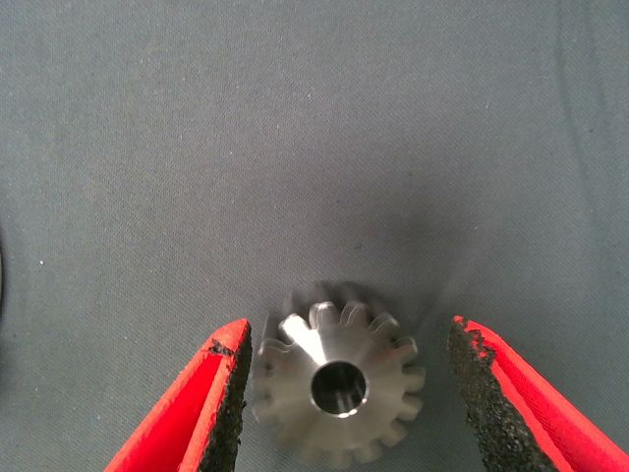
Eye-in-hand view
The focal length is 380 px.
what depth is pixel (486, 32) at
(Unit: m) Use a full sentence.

Pixel (486, 32) has a depth from the camera of 0.139 m.

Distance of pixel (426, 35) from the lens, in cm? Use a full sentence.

Looking through the camera, pixel (426, 35) is about 13.8 cm away.

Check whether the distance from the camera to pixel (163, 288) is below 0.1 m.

nope

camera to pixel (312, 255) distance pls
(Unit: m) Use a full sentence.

The depth of pixel (312, 255) is 0.144 m.

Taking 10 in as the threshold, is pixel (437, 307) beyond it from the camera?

nope

